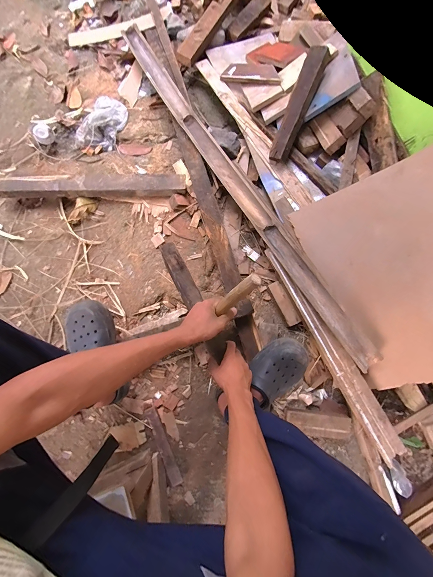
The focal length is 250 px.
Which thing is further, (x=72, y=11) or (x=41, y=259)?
(x=72, y=11)

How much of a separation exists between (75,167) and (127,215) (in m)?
0.291

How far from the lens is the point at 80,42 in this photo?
113.1 cm

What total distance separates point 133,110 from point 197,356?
1.008 meters

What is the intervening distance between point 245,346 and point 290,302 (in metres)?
0.198

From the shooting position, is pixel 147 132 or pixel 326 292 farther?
pixel 147 132

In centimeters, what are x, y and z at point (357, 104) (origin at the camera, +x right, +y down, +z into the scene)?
(40.4, -52.7, 71.6)

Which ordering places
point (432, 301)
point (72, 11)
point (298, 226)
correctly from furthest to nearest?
1. point (72, 11)
2. point (298, 226)
3. point (432, 301)

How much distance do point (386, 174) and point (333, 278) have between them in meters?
0.317

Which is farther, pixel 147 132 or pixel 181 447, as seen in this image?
pixel 147 132

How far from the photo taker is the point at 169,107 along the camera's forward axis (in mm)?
940

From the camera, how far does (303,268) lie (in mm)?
736

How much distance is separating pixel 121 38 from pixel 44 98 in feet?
1.409

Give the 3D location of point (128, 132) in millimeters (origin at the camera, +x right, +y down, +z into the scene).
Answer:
(-348, -618, 994)

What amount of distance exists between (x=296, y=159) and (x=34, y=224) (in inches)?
36.56

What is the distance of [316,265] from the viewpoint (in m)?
0.775

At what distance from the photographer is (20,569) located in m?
0.222

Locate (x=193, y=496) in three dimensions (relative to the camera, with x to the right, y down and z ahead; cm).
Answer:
(-6.3, 57.6, 69.2)

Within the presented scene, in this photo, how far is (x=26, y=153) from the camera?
3.140 feet

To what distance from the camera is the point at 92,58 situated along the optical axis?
42.63 inches

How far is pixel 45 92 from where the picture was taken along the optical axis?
1025 millimetres

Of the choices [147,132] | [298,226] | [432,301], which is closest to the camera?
[432,301]

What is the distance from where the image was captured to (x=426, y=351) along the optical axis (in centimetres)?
61.9
